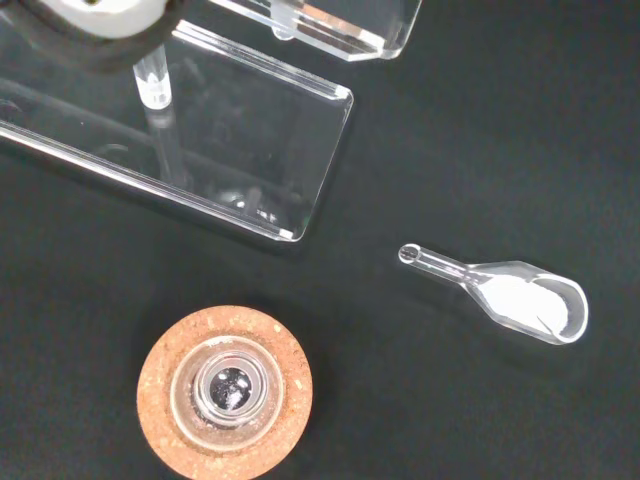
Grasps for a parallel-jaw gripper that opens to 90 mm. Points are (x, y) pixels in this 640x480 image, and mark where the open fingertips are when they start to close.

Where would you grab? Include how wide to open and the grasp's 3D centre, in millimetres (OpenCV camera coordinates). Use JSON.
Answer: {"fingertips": [[514, 331], [548, 256]], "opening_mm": 48, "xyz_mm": [115, 29, 337]}

